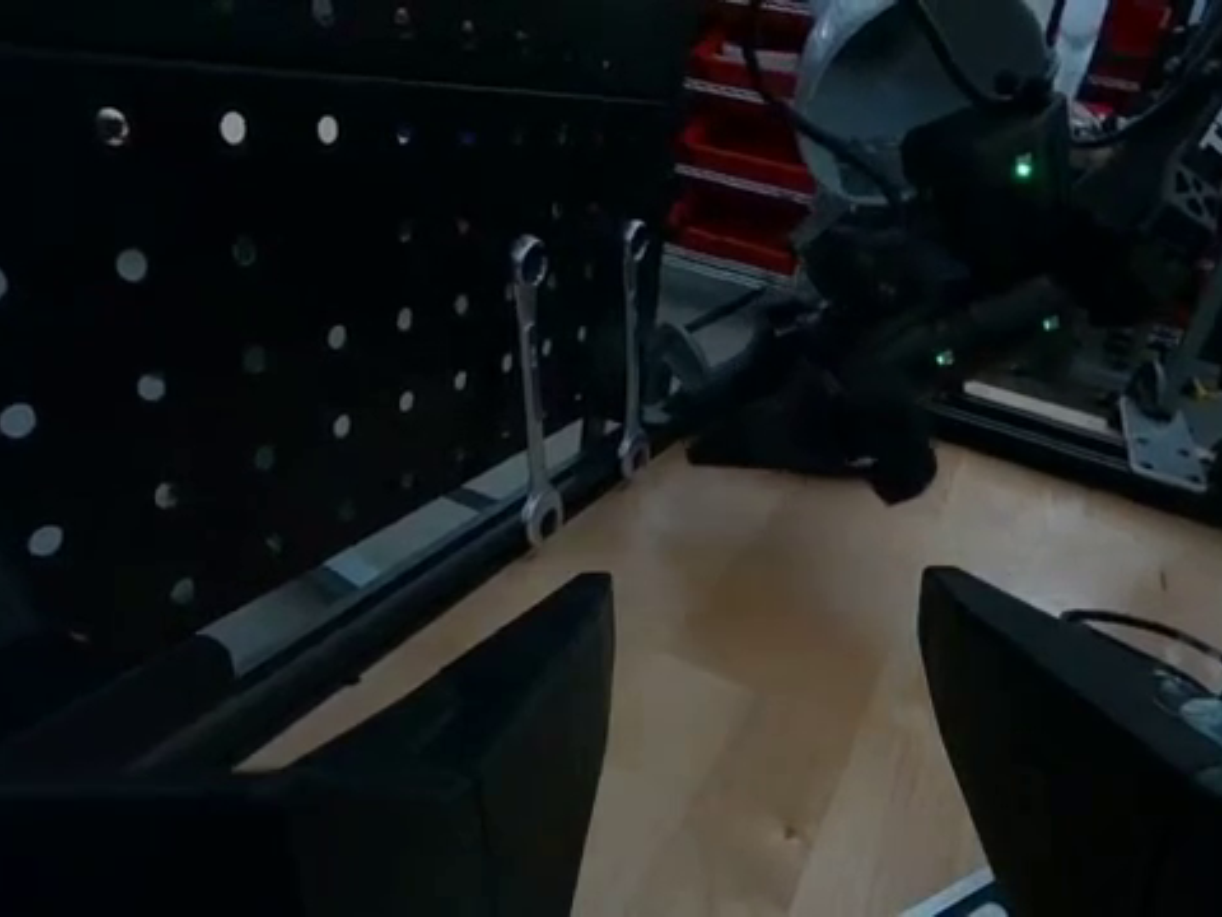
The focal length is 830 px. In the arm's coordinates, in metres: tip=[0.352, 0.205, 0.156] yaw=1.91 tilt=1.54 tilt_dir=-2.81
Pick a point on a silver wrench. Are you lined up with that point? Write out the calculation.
Silver wrench: at (528, 258)
Where the gripper would land if it went straight down: below the picture
Offset right in the picture ≈ -0.079 m
Offset up in the picture ≈ 0.257 m
Picture right, in the arm's axes = (cos(yaw), sin(yaw)) = (cos(1.91), sin(1.91)) = (-0.333, 0.943)
Picture up, in the arm's axes = (-sin(yaw), cos(yaw)) = (-0.943, -0.333)
Move = offset right · picture right + offset up · picture up = -0.079 · (-0.333, 0.943) + 0.257 · (-0.943, -0.333) = (-0.216, -0.160) m
New position = tip + move = (0.352, 0.205) + (-0.216, -0.160) = (0.136, 0.045) m
Distance to move = √((-0.216)² + (-0.160)²) = 0.269 m
Lined up (within 0.02 m)? 0.269 ≥ 0.02, so no
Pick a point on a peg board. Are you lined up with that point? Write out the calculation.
Peg board: at (194, 334)
Where the gripper would land if it went straight down: below the picture
Offset right in the picture ≈ -0.144 m
Offset up in the picture ≈ 0.124 m
Picture right, in the arm's axes = (cos(yaw), sin(yaw)) = (cos(1.91), sin(1.91)) = (-0.333, 0.943)
Picture up, in the arm's axes = (-sin(yaw), cos(yaw)) = (-0.943, -0.333)
Move = offset right · picture right + offset up · picture up = -0.144 · (-0.333, 0.943) + 0.124 · (-0.943, -0.333) = (-0.069, -0.177) m
New position = tip + move = (0.352, 0.205) + (-0.069, -0.177) = (0.283, 0.028) m
Distance to move = √((-0.069)² + (-0.177)²) = 0.190 m
Lined up (within 0.02 m)? 0.190 ≥ 0.02, so no
